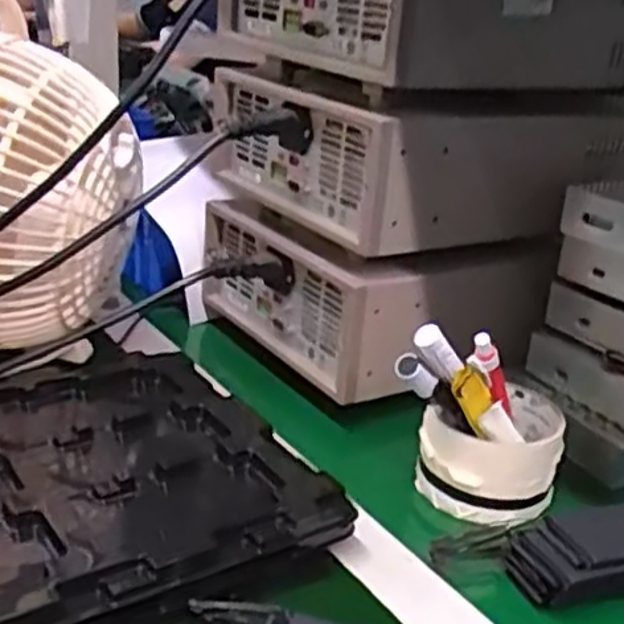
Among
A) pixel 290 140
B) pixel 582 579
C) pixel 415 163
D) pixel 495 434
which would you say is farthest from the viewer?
pixel 290 140

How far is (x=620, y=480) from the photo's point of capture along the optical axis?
1.834ft

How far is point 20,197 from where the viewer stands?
20.93 inches

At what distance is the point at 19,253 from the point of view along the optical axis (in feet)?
1.777

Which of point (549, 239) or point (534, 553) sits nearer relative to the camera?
point (534, 553)

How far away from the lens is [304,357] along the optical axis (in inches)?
25.30

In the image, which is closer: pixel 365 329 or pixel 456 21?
pixel 456 21

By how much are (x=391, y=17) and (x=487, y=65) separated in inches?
3.34

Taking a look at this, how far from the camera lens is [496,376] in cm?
49.7

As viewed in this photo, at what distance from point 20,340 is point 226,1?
0.971ft

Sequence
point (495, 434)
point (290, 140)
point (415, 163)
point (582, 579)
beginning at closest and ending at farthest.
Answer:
point (582, 579) < point (495, 434) < point (415, 163) < point (290, 140)

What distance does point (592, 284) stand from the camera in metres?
0.588

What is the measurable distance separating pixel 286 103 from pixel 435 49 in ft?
0.413

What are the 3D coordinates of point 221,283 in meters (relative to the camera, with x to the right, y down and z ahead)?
(-0.075, -0.023, 0.726)

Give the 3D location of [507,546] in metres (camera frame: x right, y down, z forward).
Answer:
(0.108, 0.130, 0.474)

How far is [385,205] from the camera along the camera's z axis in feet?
1.787

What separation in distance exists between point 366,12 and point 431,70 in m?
0.057

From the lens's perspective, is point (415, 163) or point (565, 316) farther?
point (565, 316)

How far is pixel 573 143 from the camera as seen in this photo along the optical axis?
24.68 inches

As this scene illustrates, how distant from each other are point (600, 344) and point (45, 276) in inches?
14.62

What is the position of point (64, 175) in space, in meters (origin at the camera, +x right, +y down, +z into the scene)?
(-0.148, -0.082, 0.531)

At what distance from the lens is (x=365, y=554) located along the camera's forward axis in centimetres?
46.8

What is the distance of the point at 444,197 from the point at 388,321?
0.299 feet
